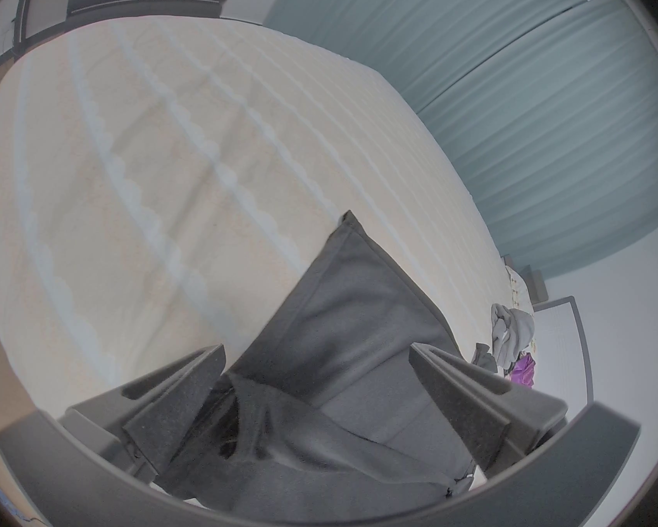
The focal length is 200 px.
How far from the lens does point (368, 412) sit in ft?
0.534

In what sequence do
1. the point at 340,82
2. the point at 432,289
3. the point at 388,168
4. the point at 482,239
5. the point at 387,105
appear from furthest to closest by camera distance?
1. the point at 482,239
2. the point at 387,105
3. the point at 340,82
4. the point at 388,168
5. the point at 432,289

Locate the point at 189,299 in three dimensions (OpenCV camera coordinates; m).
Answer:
(-0.091, 0.025, 0.113)

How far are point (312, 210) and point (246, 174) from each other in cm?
7.3

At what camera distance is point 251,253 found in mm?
150

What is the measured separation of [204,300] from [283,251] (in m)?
0.074

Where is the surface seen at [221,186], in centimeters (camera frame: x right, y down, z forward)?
(-8.9, -6.4, 14.7)

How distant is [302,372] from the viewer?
13.8 cm

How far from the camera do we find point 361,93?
1.487 feet

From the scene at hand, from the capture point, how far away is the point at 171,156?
0.123 metres

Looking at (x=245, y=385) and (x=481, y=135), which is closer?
(x=245, y=385)

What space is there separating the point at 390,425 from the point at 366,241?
7.95 inches

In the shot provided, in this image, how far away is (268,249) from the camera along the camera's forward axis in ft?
0.524

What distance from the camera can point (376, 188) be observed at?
294 mm

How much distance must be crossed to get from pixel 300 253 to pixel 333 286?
0.042 metres

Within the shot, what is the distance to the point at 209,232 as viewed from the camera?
0.436 ft

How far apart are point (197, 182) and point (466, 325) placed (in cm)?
50.1

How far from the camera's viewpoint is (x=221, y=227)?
0.140 metres

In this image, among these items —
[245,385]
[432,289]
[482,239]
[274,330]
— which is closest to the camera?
[245,385]

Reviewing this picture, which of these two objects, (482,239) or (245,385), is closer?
(245,385)

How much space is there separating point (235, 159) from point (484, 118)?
155.5 cm

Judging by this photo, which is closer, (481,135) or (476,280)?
(476,280)

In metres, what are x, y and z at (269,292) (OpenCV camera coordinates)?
(-0.046, 0.022, 0.151)
